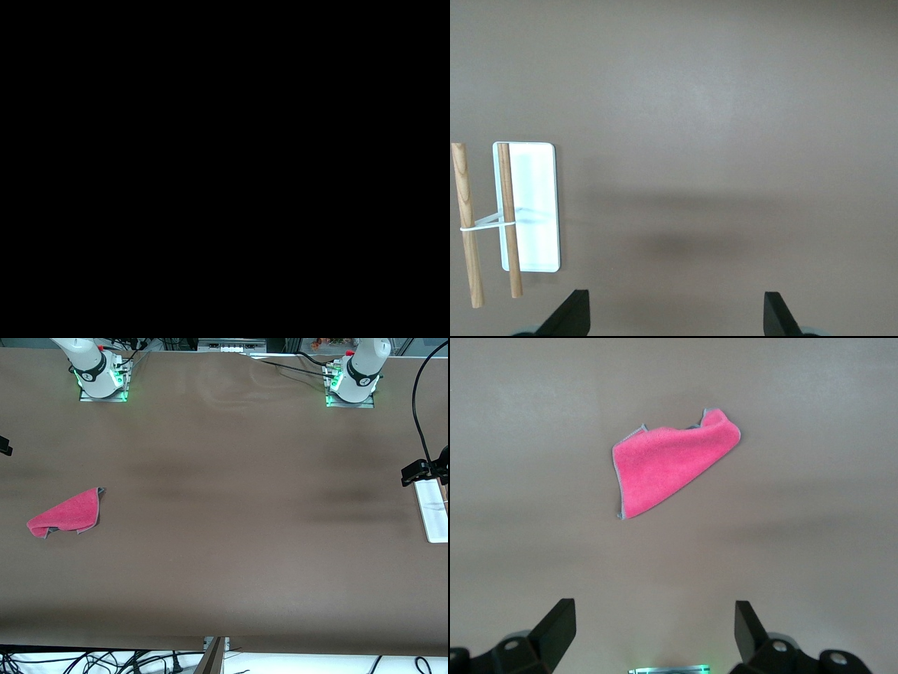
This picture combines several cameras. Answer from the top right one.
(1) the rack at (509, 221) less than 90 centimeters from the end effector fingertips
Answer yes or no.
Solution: Yes
